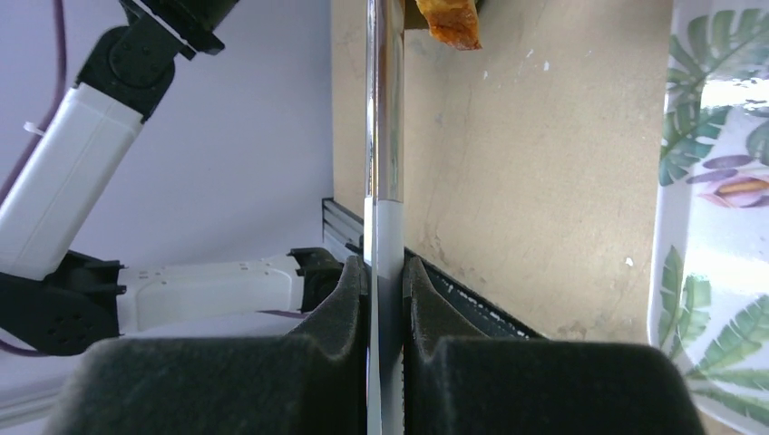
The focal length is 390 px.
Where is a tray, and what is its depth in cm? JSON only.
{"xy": [708, 301], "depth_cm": 23.2}
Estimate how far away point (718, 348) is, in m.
0.231
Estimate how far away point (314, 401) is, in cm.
3.8
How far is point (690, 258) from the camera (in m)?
0.237
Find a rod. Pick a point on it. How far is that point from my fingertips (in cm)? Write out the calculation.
Where the fingertips would meet: at (387, 264), depth ≈ 15.0 cm
Rod: at (383, 210), depth ≈ 12.3 cm
Ahead = object depth − fingertip depth = 12.3 − 15.0 = -2.7 cm
Right of the fingertips ≈ -0.1 cm
Down from the fingertips ≈ -2.0 cm
Total distance = √(ahead² + right² + down²) = √((-2.7)² + (-0.1)² + (-2.0)²) = 3.4 cm
